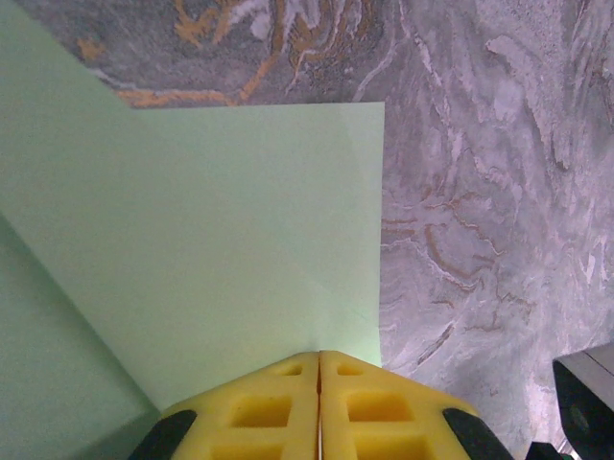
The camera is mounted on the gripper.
### Check if pixel (x=522, y=161) is closer to camera than pixel (x=505, y=89). (yes/no)
no

### Give the 3D distance separating pixel (x=522, y=161) and pixel (x=487, y=91).
4.7 centimeters

### From the camera, how far is pixel (x=195, y=129)?
6.1 centimeters

### Between pixel (x=505, y=89) and pixel (x=488, y=341), how far is it?
11.3 centimeters

### For this image, determine the depth of pixel (x=487, y=91).
12.4 centimeters

### Guess how far pixel (x=488, y=341) is from the lens.
17.6 centimeters

### Pixel (x=500, y=97) is how far from the camera?
13.1 centimeters

